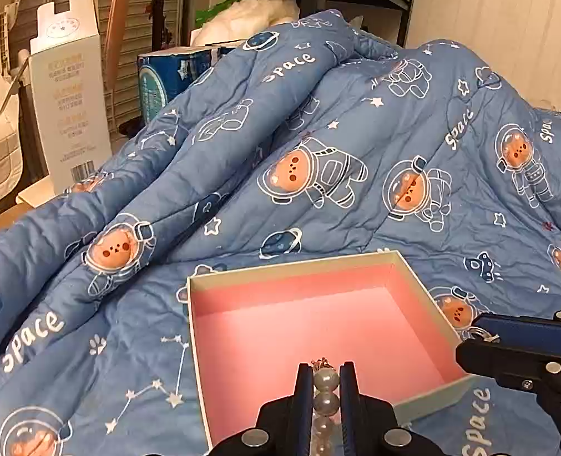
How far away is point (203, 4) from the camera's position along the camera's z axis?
155.9cm

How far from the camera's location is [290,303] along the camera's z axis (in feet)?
1.04

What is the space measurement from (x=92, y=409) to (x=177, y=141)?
31.6cm

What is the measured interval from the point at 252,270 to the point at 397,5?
117.6cm

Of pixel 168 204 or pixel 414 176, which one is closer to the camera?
pixel 168 204

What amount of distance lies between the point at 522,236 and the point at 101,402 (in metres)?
0.55

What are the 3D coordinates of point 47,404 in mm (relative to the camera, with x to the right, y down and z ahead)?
(-188, 122, 192)

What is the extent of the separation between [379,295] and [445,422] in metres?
0.15

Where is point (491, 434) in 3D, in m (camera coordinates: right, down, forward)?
(0.169, 0.163, 0.198)

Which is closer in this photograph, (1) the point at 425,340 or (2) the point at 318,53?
(1) the point at 425,340

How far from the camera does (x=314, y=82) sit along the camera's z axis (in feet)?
1.35

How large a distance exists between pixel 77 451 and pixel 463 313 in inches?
14.85

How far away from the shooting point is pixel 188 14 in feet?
5.11

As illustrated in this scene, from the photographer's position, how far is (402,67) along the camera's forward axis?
1.227ft

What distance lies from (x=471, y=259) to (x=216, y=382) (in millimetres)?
340

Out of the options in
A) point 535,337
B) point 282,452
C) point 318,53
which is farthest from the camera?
point 318,53

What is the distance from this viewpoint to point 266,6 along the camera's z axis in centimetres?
64.7

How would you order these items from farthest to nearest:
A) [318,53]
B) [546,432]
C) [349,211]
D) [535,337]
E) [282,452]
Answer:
[318,53]
[349,211]
[546,432]
[535,337]
[282,452]

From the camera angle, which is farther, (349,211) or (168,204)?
(349,211)

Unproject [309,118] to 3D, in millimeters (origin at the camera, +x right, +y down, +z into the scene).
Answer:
(34, -144, 429)

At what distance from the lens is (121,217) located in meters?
0.31

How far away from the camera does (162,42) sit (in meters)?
0.82

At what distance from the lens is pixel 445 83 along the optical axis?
0.38 meters
